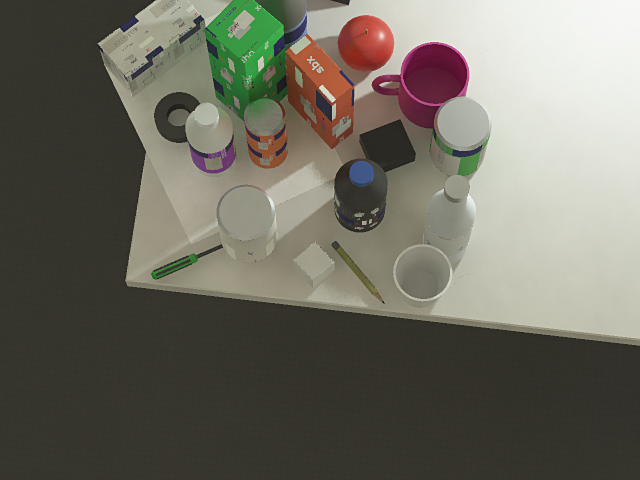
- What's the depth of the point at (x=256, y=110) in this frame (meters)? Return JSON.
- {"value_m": 2.17}
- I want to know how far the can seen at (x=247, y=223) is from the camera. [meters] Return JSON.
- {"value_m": 2.16}
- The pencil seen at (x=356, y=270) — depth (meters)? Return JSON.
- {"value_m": 2.24}
